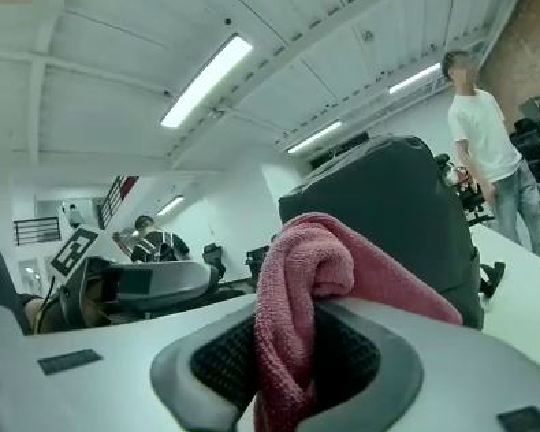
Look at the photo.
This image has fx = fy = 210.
From the camera's point of view, which is nearer: the point at (129,64) or the point at (304,74)?
Answer: The point at (129,64).
As seen in the photo, which lies farther from the camera: the point at (268,204) or the point at (166,144)?
Answer: The point at (268,204).
quick q: the point at (291,78) farther from cam than the point at (409,242)? Reply YES or NO.
Answer: YES.
Could you estimate how far the point at (271,99) is from the camera (meters)? No need to be exact.
Answer: Roughly 2.8 meters.
How far is it from the point at (129,64) over to the point at (291,78) (meters)? No need to be exact.
Answer: Roughly 2.0 meters.
